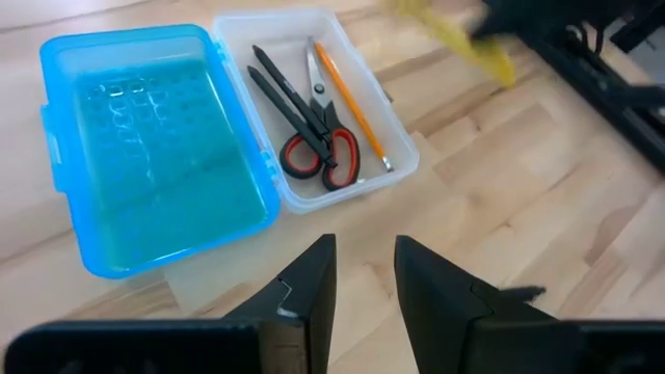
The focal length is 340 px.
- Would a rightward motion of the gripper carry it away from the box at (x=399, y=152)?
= no
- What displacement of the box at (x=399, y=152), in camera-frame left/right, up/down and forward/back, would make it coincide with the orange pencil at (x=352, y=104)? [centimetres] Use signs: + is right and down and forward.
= (-4.3, -5.4, +3.2)
